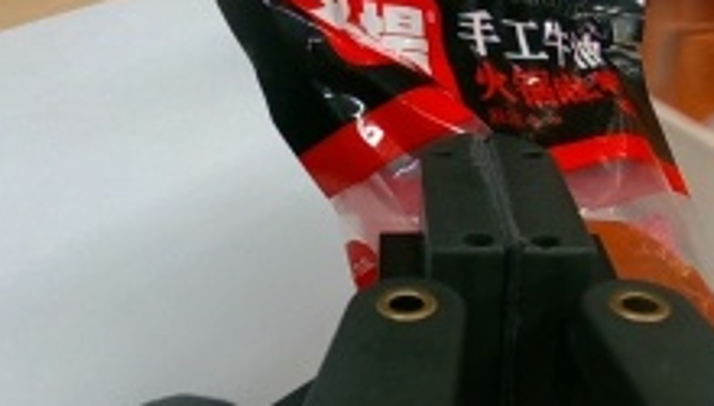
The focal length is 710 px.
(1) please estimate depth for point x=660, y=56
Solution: 24.7 centimetres
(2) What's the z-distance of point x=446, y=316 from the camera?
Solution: 7.4 centimetres
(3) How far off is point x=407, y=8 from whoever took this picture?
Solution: 12.6 centimetres
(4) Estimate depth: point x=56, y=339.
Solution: 21.3 centimetres
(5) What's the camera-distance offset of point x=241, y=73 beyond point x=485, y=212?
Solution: 22.2 centimetres
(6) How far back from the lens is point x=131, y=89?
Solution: 30.1 centimetres
